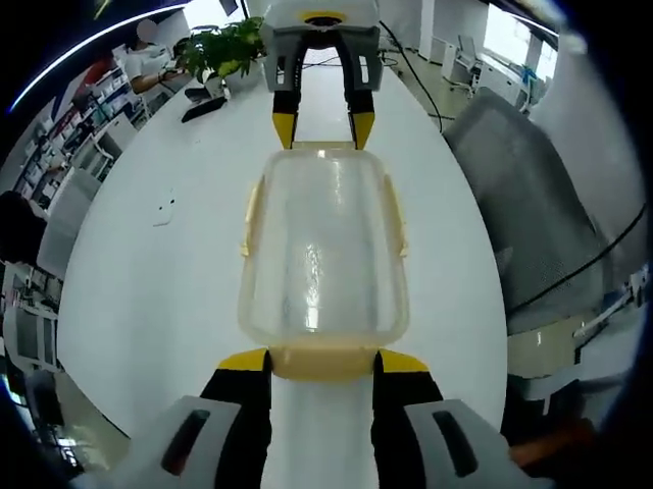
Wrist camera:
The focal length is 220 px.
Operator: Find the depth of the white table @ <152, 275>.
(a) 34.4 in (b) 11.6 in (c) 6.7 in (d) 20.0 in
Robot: b
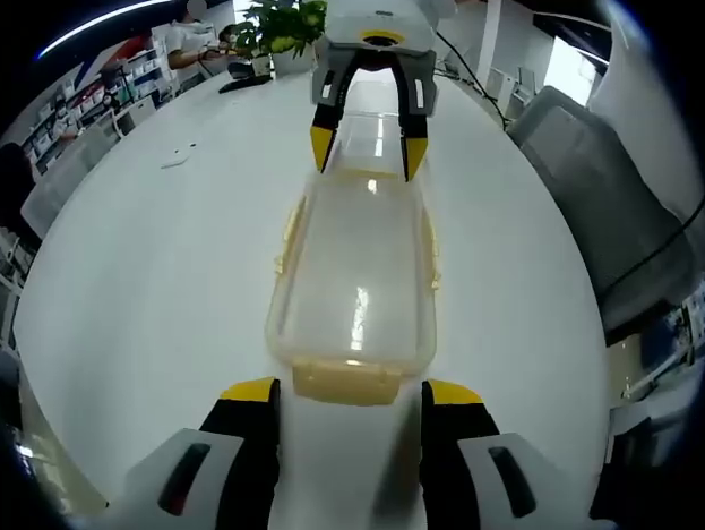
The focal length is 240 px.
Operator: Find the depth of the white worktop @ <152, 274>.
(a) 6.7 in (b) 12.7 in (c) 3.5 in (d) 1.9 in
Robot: a
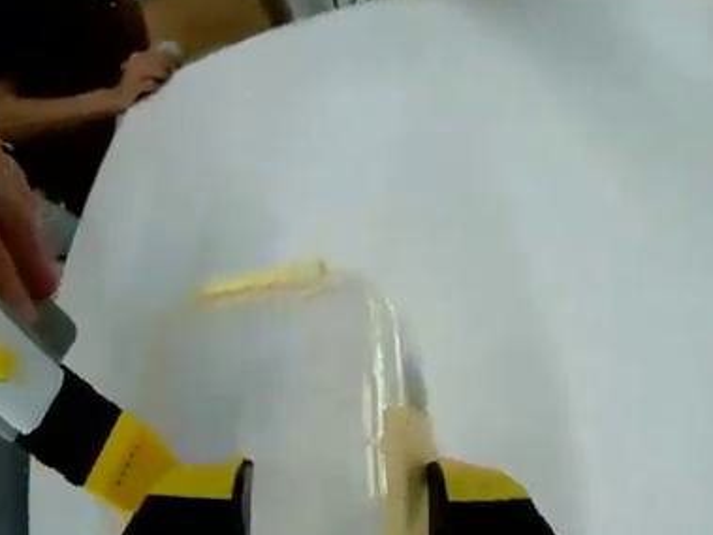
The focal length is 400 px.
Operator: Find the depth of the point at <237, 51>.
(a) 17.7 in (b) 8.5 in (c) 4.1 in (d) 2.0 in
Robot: a
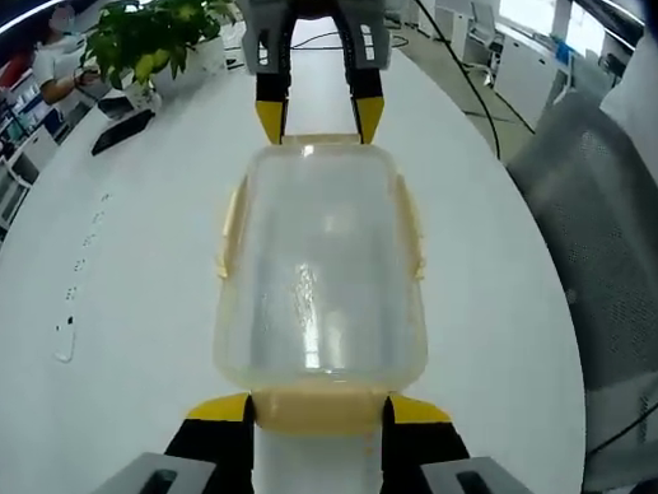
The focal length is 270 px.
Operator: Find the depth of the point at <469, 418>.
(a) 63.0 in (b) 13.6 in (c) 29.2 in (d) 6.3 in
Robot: d
